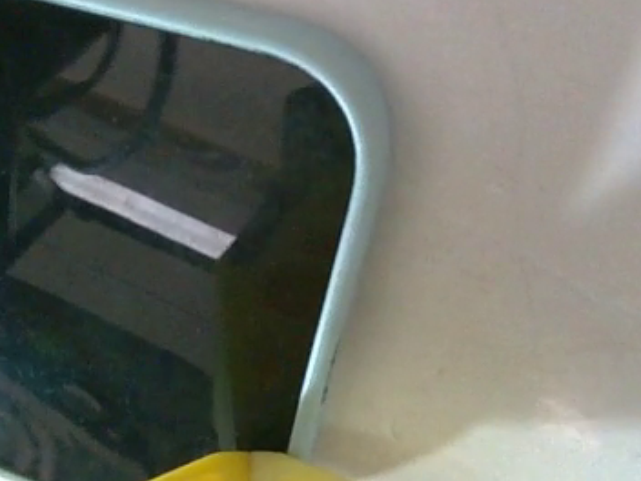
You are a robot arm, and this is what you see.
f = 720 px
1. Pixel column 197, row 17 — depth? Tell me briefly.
About 3.0 inches from the camera.
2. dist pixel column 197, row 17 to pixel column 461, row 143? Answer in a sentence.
It comes to 1.2 inches.
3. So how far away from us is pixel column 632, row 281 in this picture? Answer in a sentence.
That's 3.2 inches.
